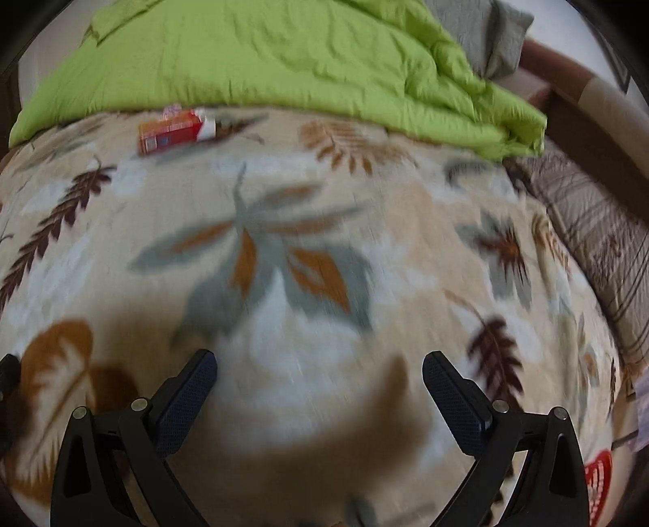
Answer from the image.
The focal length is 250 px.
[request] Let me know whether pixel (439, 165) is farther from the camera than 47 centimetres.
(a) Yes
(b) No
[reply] (b)
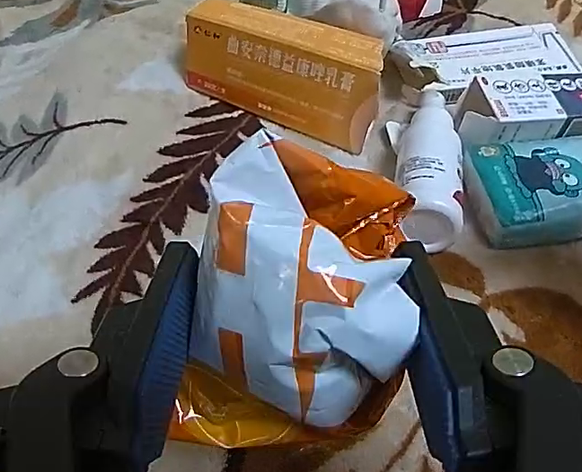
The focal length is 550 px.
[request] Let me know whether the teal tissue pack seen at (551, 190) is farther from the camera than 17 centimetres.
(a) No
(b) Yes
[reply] (b)
